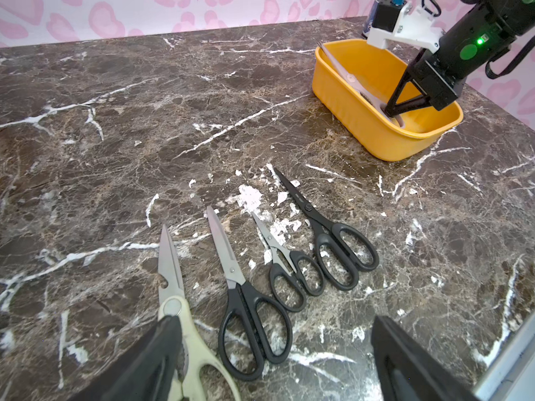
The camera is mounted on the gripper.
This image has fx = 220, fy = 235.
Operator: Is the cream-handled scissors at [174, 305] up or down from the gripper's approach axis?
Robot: Down
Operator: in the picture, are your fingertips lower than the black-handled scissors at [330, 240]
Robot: Yep
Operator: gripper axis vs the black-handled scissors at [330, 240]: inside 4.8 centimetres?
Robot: Nope
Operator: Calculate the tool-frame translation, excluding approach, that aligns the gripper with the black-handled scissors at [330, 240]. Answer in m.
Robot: 0.064 metres right, then 0.070 metres down
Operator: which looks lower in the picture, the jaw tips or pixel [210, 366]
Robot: Pixel [210, 366]
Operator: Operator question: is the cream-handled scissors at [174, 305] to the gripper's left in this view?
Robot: Yep
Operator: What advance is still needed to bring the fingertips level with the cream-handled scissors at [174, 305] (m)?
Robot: 0.080 metres
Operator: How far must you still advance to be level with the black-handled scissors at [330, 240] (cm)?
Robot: 15.1 centimetres
